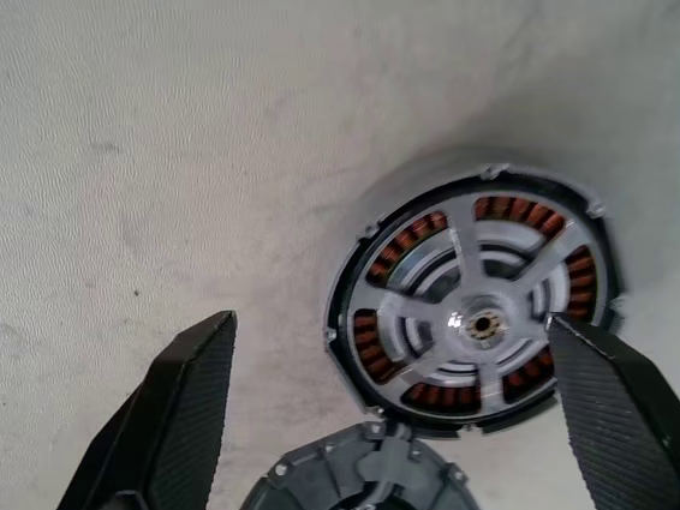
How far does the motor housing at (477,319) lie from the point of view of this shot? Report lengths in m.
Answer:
The camera sees the motor housing at (477,319) at a depth of 0.142 m.
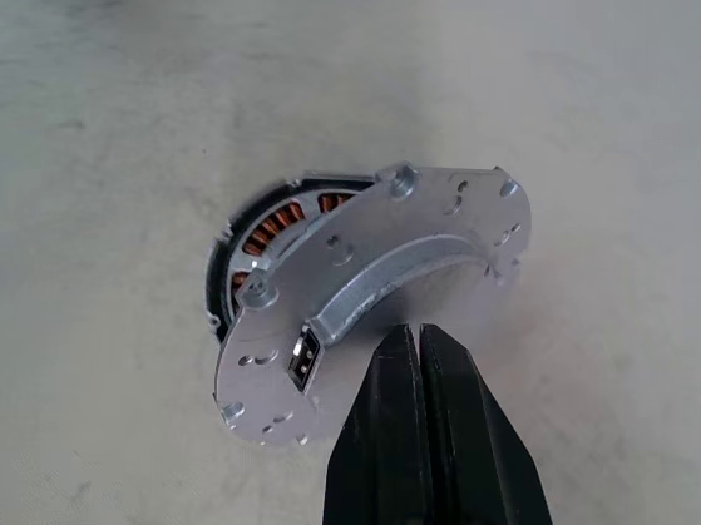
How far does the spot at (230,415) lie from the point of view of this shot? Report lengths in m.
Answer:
The camera sees the spot at (230,415) at a depth of 0.102 m.
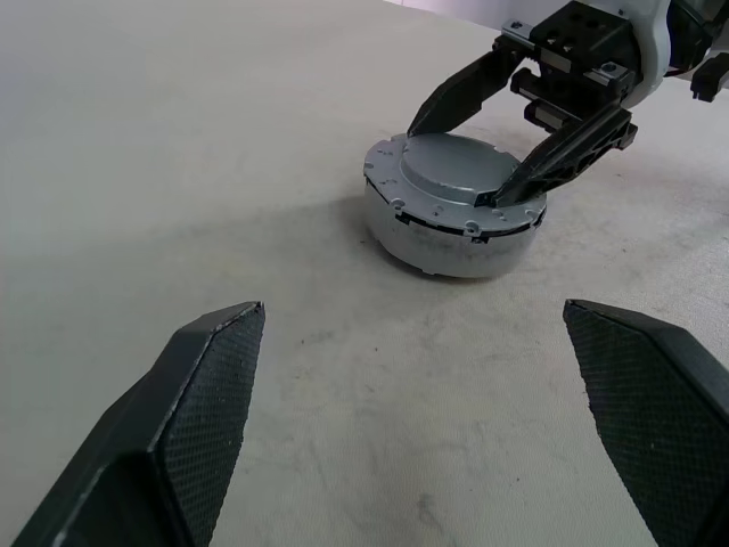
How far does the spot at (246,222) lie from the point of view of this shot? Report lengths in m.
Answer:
The camera sees the spot at (246,222) at a depth of 0.255 m.
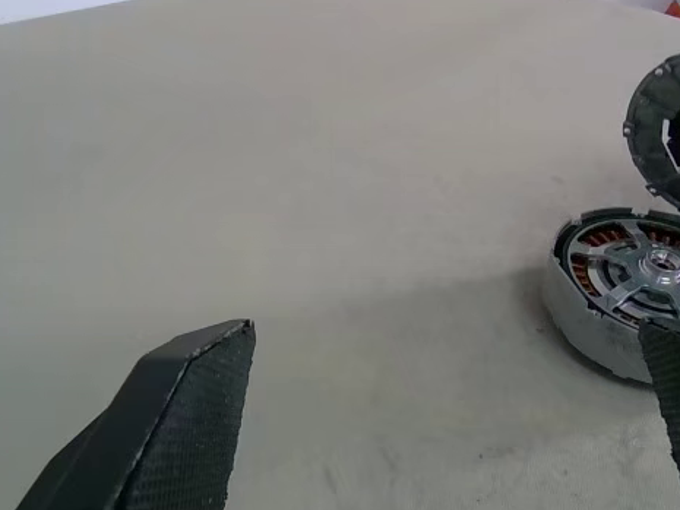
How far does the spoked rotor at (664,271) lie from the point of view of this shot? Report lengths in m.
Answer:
The camera sees the spoked rotor at (664,271) at a depth of 0.219 m.
